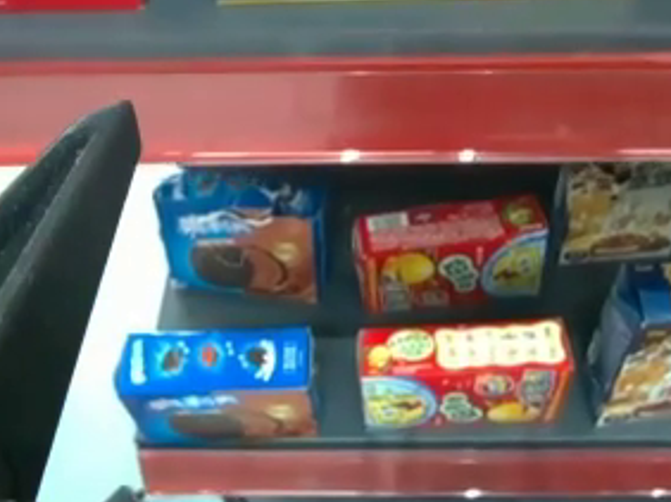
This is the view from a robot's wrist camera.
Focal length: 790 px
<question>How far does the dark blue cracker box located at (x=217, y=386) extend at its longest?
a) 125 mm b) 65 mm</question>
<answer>a)</answer>
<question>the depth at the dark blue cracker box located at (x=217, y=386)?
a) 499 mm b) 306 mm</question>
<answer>a)</answer>
